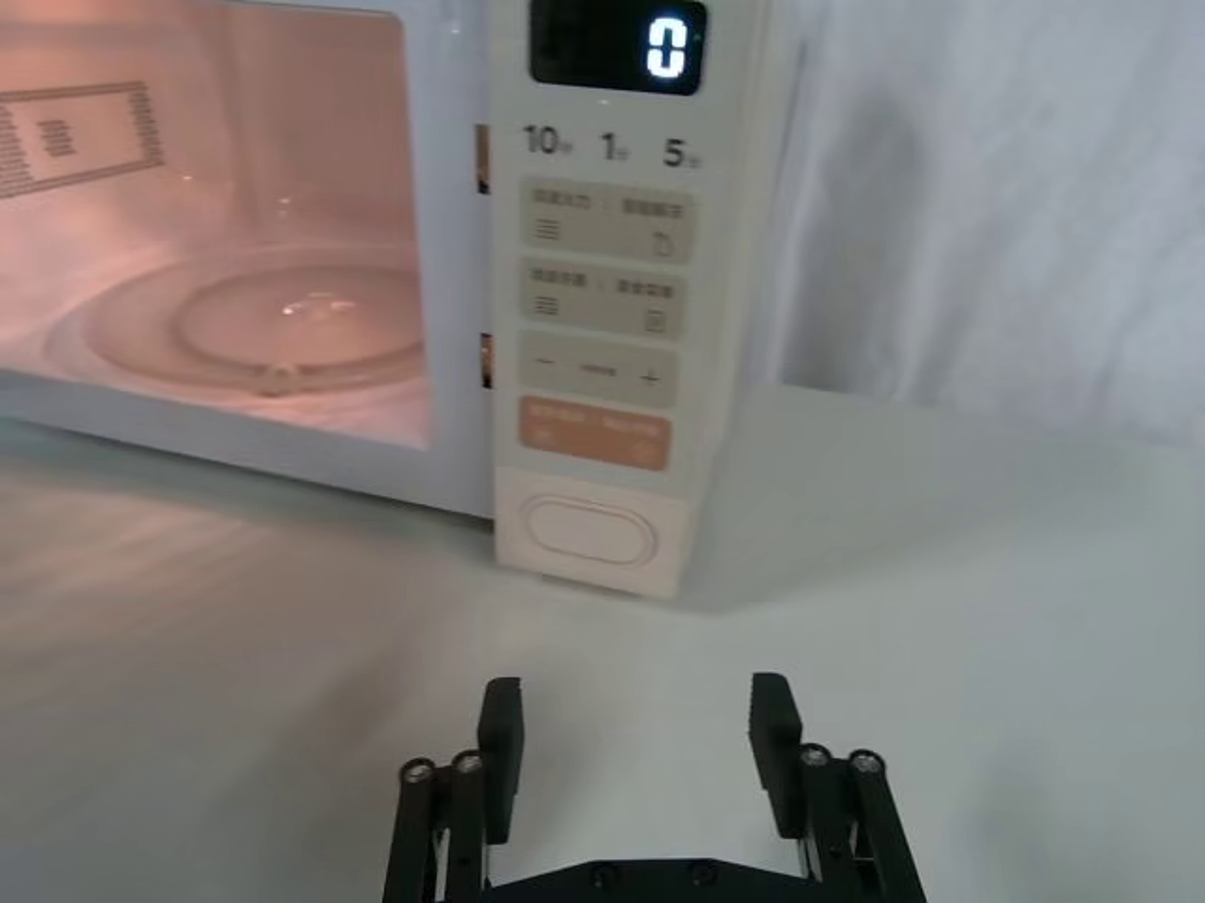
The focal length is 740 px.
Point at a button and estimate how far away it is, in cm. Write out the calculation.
Pixel: (588, 533)
Edges: (523, 518), (656, 544)
Size in pixels = sqrt((656 - 523)^2 + (544 - 518)^2) = 136 px
Actual size ≈ 5.7 cm
Depth = focal length * actual size / size in pixels = 740 * 5.7 / 136 = 31.0 cm
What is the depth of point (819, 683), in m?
0.302
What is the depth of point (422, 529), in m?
0.368
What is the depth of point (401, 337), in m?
0.444
